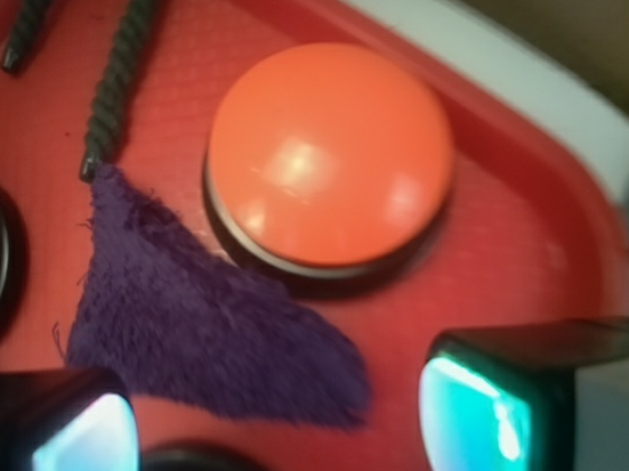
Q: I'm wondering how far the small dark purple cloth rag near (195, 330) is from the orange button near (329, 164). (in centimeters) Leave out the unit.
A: 6.3
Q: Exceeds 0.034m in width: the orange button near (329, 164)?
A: yep
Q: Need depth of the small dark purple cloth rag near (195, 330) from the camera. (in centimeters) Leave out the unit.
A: 11.4
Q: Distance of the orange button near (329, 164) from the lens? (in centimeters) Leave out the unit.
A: 10.7
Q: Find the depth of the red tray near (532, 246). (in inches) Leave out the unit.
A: 5.3
